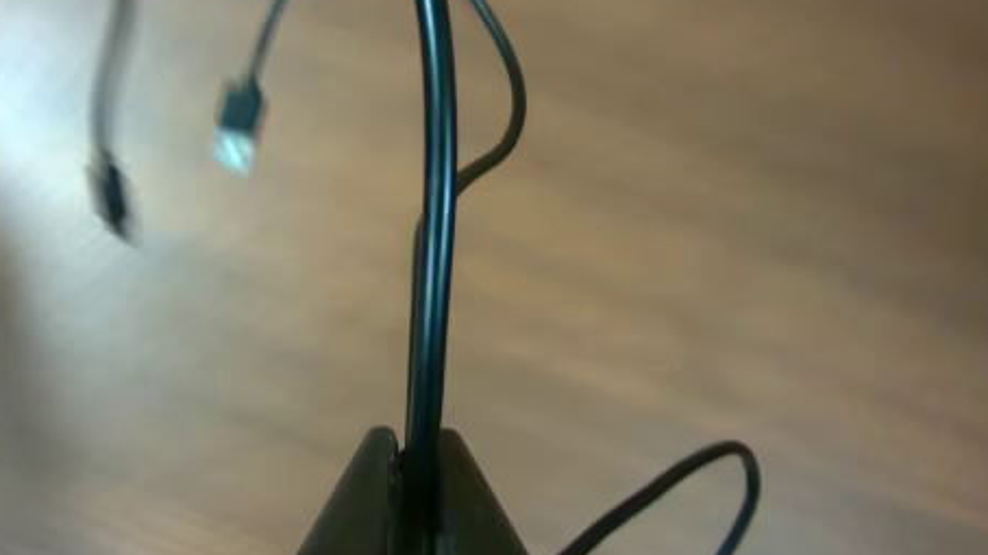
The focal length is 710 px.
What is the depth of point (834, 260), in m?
0.40
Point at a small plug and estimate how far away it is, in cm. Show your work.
Location: (240, 107)
Endpoints: (229, 168), (248, 79)
Apparent span = sqrt((248 - 229)^2 + (168 - 79)^2) = 91 px
True span ≈ 5.4 cm
Depth = focal length * true span / apparent span = 710 * 5.4 / 91 = 42.1 cm
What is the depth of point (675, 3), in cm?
43.3
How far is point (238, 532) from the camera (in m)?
0.35
